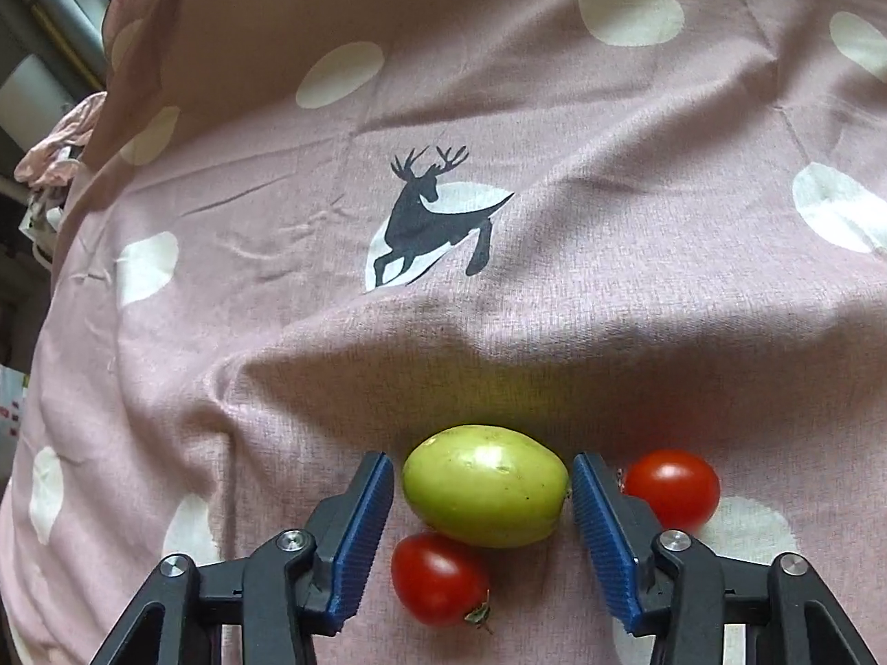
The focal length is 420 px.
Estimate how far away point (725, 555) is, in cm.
10.6
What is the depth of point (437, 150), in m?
0.187
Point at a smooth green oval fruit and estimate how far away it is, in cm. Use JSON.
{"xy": [486, 486], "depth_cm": 9.9}
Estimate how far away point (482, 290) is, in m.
0.119
